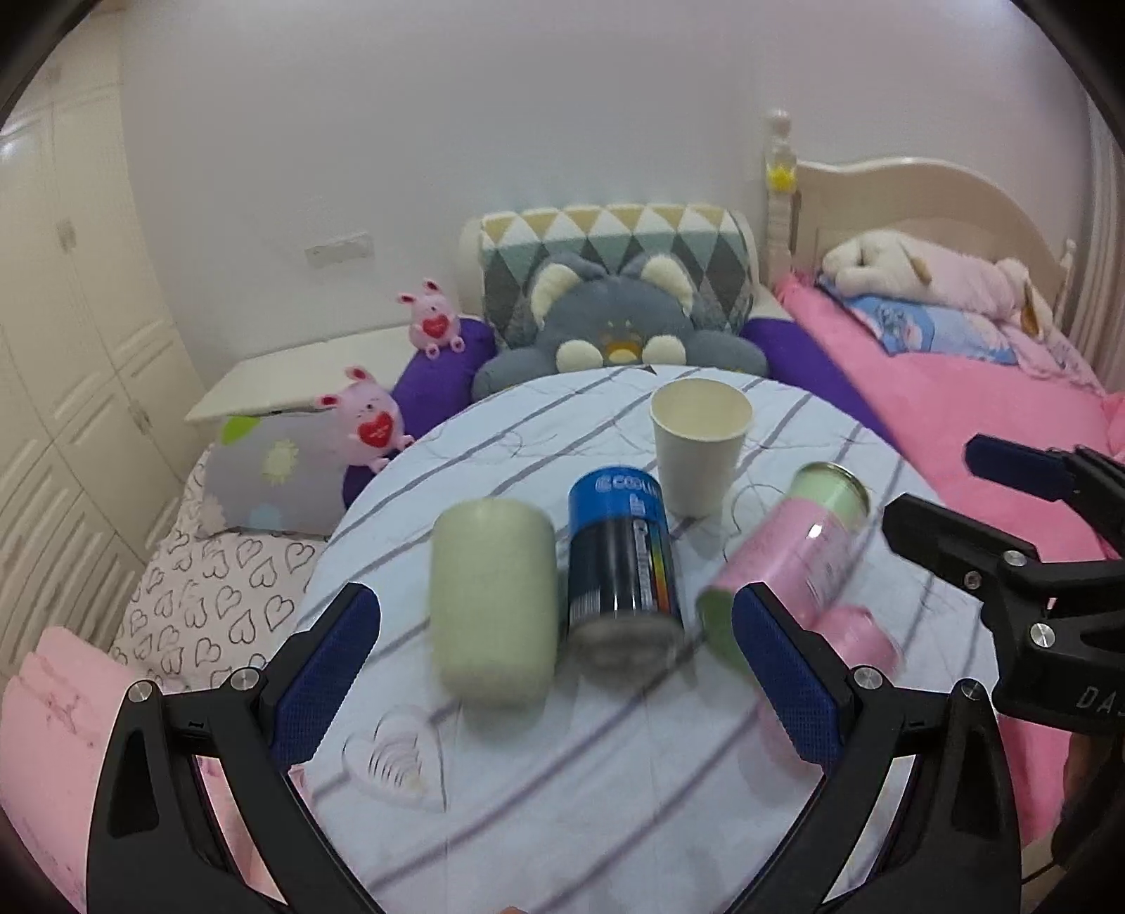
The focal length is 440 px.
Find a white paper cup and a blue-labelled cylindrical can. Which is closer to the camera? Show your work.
White paper cup: pixel (701, 420), depth ≈ 28.5 cm
Blue-labelled cylindrical can: pixel (623, 604), depth ≈ 20.6 cm
Compare the depths: 20.6 < 28.5
Closer: blue-labelled cylindrical can
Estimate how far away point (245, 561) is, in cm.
85.0
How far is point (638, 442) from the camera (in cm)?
38.4
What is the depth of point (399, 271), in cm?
115.8
